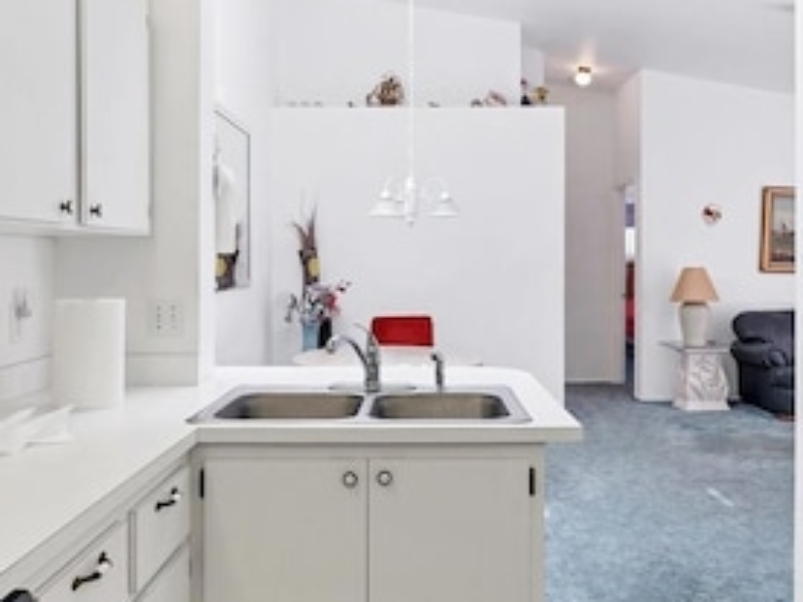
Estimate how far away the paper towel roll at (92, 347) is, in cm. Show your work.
Endpoints: (87, 297), (86, 410)
Actual size ~ 29.6 cm
Apparent size = sqrt((87 - 86)**2 + (410 - 297)**2) = 113 px
Focal length ~ 800 px
Distance from the camera = focal length * actual size / apparent size = 800 * 29.6 / 113 = 209.6 cm
